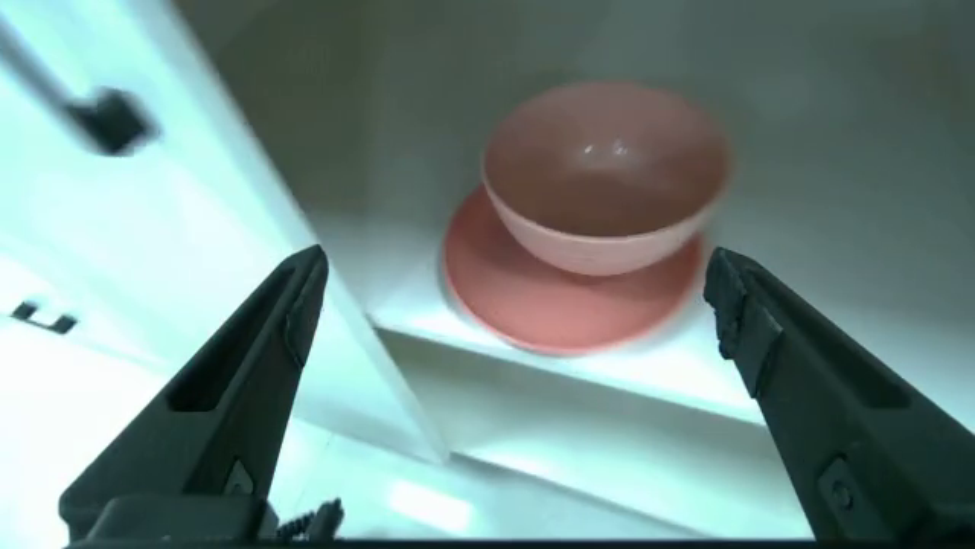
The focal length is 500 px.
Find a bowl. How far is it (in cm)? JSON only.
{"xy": [607, 159], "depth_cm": 33.0}
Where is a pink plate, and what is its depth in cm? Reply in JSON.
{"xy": [564, 313], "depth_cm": 29.4}
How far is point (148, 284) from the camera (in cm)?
37.7
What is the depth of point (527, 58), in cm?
44.6
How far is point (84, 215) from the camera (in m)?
0.292
